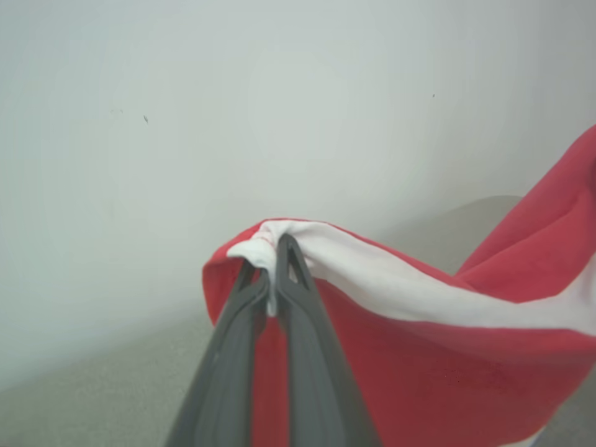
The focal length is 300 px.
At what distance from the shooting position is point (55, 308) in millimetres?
419

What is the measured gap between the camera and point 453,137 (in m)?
0.732

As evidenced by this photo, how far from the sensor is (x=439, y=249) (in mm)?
493

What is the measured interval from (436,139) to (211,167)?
0.513 m

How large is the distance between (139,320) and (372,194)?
52.0 centimetres

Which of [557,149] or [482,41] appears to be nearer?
[482,41]

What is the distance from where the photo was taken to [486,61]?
2.331 ft

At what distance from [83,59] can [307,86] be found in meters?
0.333

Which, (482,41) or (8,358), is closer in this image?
(8,358)

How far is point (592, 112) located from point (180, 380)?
137.2cm

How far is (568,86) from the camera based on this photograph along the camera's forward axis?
2.961ft

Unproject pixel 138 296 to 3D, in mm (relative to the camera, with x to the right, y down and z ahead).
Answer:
(-268, 123, 477)

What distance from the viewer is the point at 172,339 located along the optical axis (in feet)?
1.114

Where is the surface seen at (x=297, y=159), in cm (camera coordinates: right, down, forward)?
(0.0, -11.6, 55.2)

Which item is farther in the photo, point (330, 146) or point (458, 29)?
point (458, 29)

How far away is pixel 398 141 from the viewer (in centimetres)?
65.6

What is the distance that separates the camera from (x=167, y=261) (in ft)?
1.594
